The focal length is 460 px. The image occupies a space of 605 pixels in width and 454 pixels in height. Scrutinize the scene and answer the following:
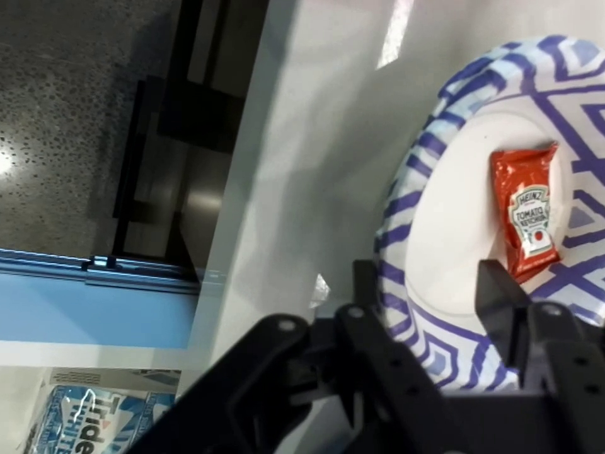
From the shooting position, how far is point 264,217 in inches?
7.17

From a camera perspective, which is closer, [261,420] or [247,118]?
[261,420]

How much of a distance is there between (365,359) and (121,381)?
0.759 feet

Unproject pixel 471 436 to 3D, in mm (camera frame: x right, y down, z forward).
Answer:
(29, 37, 78)

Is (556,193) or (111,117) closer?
(556,193)

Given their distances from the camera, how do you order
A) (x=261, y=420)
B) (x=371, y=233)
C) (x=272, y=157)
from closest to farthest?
(x=261, y=420) < (x=272, y=157) < (x=371, y=233)

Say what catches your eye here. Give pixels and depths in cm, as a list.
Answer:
- open drawer (66, 305): 27.0 cm
- red ketchup packet (525, 215): 20.3 cm

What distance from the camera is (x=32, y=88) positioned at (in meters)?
0.881

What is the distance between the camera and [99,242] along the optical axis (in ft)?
3.236

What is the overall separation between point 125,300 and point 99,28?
76.6 centimetres

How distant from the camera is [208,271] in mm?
212

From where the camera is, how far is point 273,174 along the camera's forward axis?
7.04 inches

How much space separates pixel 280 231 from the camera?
0.610ft

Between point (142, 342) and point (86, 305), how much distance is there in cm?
4.8

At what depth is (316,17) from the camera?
16.8cm

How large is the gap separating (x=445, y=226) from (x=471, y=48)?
77mm

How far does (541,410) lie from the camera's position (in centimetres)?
8.7

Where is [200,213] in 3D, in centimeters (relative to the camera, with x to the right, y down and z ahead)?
(-6.5, -0.9, 30.7)
